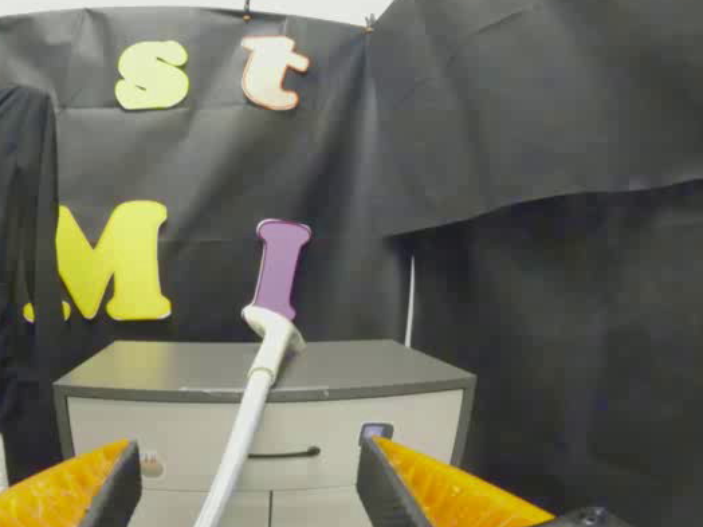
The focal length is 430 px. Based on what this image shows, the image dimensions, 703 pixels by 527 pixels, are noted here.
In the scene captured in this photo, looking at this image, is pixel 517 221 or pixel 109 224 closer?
pixel 517 221

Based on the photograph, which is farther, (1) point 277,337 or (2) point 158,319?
(2) point 158,319

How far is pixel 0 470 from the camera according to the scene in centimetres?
36.5

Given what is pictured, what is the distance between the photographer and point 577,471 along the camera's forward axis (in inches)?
20.42

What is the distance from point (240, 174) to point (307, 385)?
69.4cm

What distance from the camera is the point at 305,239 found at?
105.6 centimetres

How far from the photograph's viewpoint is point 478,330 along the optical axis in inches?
31.98

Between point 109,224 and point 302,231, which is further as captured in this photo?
point 302,231

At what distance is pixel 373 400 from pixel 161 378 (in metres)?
0.253

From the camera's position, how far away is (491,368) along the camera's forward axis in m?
0.760

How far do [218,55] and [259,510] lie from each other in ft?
3.765

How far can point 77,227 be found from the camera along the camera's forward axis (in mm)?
829

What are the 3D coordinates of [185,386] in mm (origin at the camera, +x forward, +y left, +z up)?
(436, 179, -158)

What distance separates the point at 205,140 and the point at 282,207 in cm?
26.7

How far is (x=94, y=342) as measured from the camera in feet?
2.780

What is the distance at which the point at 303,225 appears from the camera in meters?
1.048

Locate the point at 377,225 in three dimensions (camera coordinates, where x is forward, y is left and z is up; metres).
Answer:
(1.047, -0.065, 0.104)
